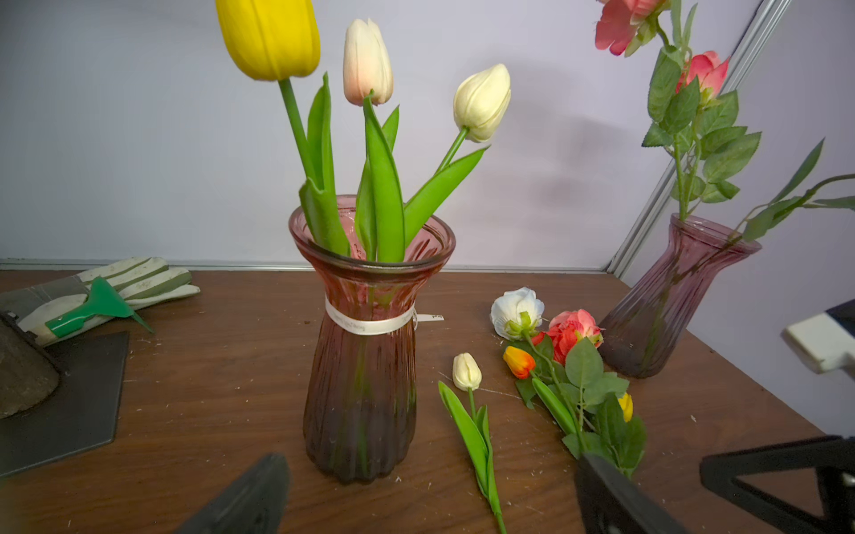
Input: Suppose the yellow bud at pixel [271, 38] and a cup placed at the exact middle of the image trade positions. Which way does the cup travel, left or right?
Output: left
Input: To centre the yellow bud in a zoomed-in view, which direction should the image itself be dragged, left or right?
Output: right
